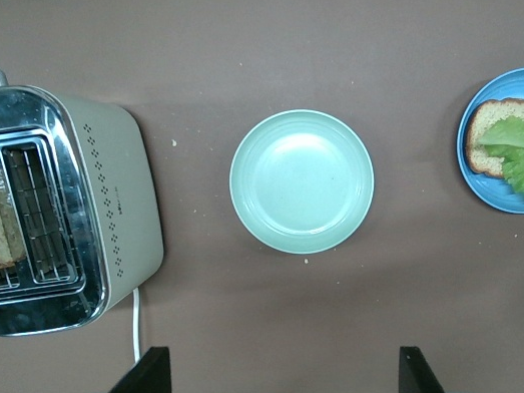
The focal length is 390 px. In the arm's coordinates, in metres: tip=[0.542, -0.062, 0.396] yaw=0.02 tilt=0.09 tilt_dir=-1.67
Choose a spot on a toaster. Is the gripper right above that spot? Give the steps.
Toaster: at (68, 157)
Where the gripper would land: (306, 202)
Offset right in the image ≈ -0.223 m
Offset up in the image ≈ 0.077 m
Image right, in the arm's axes = (cos(yaw), sin(yaw)) = (cos(0.02), sin(0.02)) = (1.000, 0.020)
Image up, in the arm's axes = (-sin(yaw), cos(yaw)) = (-0.020, 1.000)
Move = offset right × image right + offset up × image up = -0.223 × (1.000, 0.020) + 0.077 × (-0.020, 1.000) = (-0.225, 0.073) m
Target = tip + move = (0.542, -0.062) + (-0.225, 0.073) = (0.317, 0.011) m
Length of the move = √((-0.225)² + 0.073²) = 0.237 m
Lined up (within 0.02 m)? 0.237 ≥ 0.02, so no
